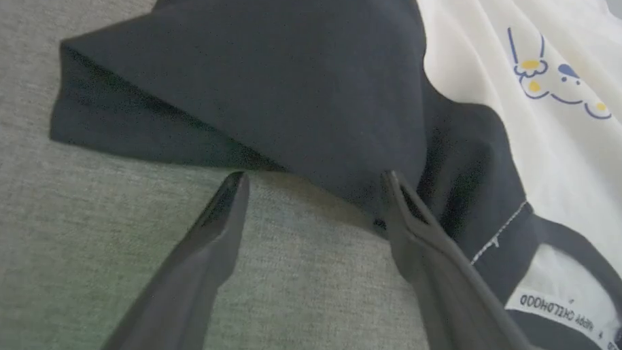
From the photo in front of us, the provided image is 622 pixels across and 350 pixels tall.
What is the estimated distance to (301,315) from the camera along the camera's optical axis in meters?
0.124

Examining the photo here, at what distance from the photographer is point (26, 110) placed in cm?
10.2

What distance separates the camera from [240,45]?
0.419 feet

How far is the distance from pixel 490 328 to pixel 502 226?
0.104m

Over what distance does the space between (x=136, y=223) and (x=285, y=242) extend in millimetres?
53

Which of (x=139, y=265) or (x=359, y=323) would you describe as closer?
(x=139, y=265)

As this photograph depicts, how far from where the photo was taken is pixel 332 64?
0.136 m

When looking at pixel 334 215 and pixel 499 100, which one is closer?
pixel 334 215

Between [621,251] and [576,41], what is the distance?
13.9cm

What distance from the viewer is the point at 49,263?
0.096 meters

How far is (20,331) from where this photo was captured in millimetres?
89

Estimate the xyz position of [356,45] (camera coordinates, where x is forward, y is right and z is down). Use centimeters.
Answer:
(14.1, 1.9, -5.6)

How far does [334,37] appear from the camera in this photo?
5.38 inches

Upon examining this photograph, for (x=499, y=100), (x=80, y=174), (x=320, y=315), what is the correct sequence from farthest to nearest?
(x=499, y=100), (x=320, y=315), (x=80, y=174)

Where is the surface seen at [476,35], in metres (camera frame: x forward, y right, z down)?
(0.184, 0.092, -0.078)

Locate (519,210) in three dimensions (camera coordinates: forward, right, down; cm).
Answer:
(15.9, 9.8, 1.6)

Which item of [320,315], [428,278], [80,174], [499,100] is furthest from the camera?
[499,100]

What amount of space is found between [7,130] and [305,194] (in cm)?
10.3

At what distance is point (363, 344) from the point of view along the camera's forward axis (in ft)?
0.429

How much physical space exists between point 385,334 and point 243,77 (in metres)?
0.116

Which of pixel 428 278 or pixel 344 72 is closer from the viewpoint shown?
pixel 428 278

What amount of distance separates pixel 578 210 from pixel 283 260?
0.583ft

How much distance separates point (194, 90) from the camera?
0.121 meters
